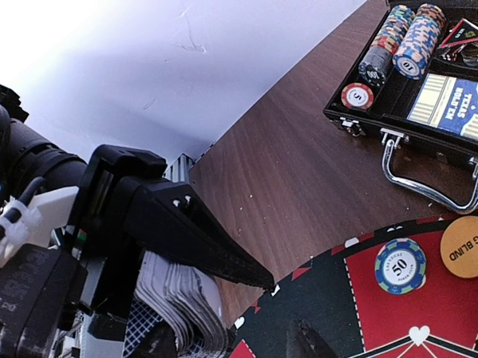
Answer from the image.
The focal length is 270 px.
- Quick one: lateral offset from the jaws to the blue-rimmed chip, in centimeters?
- 12.6 cm to the right
